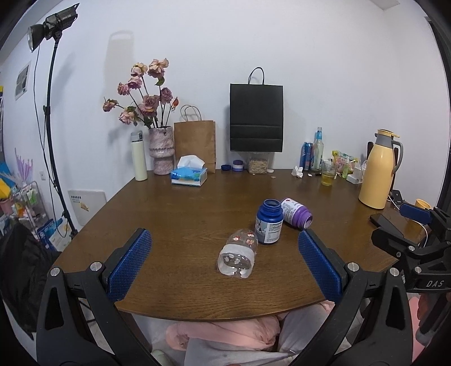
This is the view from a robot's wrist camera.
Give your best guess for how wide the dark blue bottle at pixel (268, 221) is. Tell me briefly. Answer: Something like 6.0cm.
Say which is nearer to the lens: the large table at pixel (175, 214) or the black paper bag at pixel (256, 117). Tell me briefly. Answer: The large table is in front.
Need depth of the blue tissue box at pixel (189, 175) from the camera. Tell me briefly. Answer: The camera is 69.8cm from the blue tissue box at pixel (189, 175).
